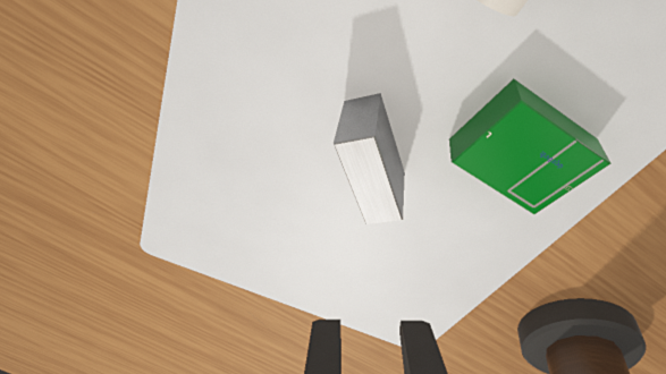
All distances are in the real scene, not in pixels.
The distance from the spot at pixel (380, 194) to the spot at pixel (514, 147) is 76 millimetres.
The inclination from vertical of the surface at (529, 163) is 90 degrees.
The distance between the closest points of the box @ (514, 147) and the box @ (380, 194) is 32 millimetres.
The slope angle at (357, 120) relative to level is 90 degrees.
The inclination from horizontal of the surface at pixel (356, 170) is 0 degrees.
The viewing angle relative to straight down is 43 degrees.
